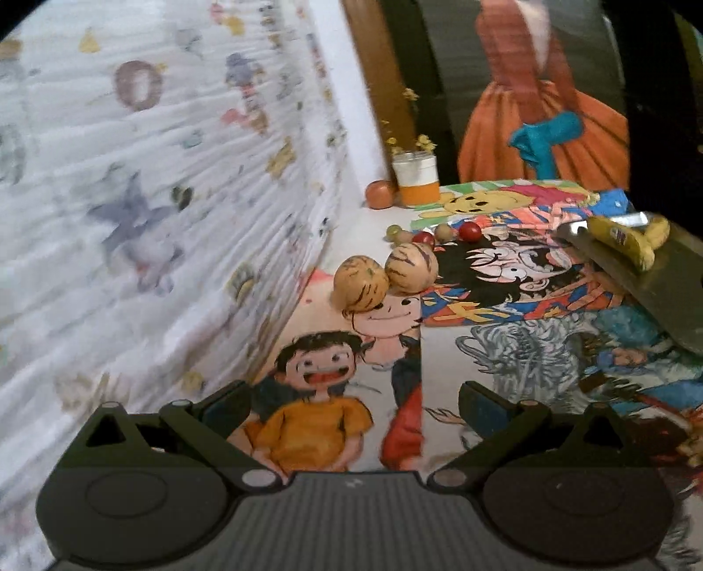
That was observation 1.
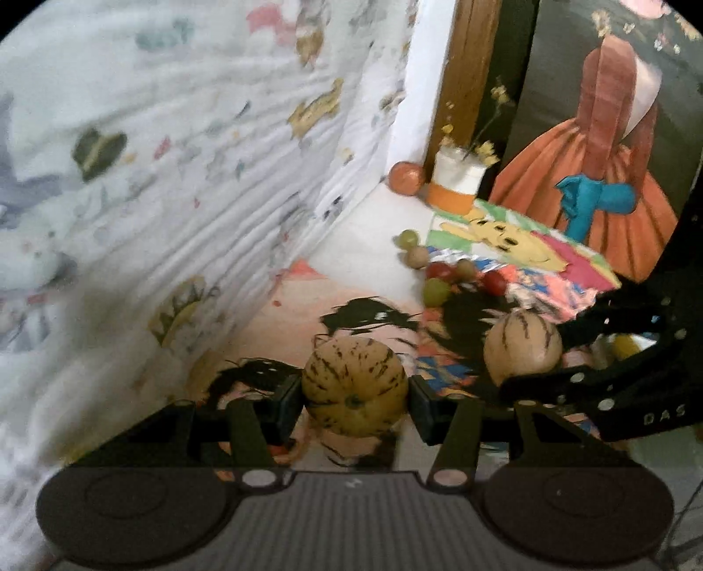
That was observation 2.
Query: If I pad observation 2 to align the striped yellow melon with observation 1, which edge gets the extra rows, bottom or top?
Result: bottom
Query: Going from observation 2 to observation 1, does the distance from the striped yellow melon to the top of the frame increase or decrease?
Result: decrease
